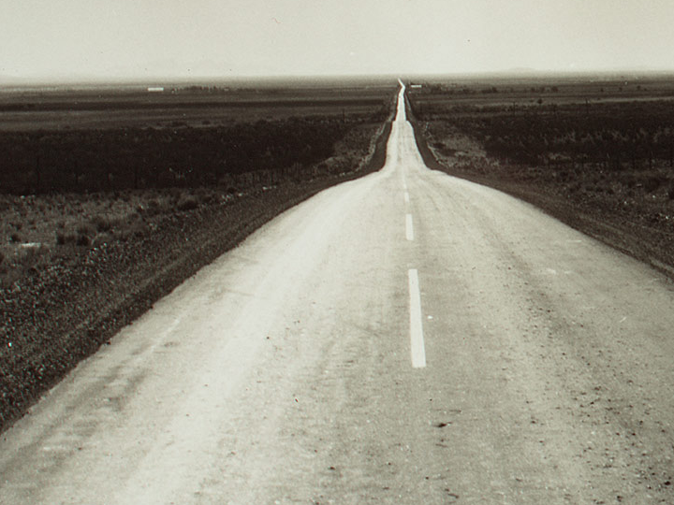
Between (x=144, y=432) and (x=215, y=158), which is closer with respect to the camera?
(x=144, y=432)

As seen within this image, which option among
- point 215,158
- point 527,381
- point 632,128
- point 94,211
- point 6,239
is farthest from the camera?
point 632,128

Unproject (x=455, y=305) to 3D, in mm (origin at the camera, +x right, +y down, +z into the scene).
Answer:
(1354, 603, 10369)

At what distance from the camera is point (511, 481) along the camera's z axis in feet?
18.1

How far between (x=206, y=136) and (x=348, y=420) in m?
52.5

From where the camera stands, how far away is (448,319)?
31.9 feet

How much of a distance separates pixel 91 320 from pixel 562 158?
30.3m

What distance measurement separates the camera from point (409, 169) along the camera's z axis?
32014mm

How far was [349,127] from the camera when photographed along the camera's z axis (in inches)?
2639

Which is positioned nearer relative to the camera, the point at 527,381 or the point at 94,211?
the point at 527,381

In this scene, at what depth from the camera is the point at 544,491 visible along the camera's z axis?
535 cm

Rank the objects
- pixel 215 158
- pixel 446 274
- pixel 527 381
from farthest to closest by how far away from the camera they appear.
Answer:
1. pixel 215 158
2. pixel 446 274
3. pixel 527 381

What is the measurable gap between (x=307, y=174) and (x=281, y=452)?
93.2 ft

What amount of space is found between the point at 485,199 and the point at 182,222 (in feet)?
23.0

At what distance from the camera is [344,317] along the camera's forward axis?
9.97 metres

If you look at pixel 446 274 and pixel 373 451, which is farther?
pixel 446 274

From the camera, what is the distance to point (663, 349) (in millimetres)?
8228

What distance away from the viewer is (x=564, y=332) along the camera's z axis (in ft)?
29.4

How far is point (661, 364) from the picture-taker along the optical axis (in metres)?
7.77

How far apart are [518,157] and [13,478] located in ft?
115

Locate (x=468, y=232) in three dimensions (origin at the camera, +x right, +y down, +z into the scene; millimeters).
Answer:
(2311, -352, 15931)

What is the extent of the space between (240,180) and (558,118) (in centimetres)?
4121

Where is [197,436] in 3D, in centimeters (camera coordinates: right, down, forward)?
(-97, 129, 656)
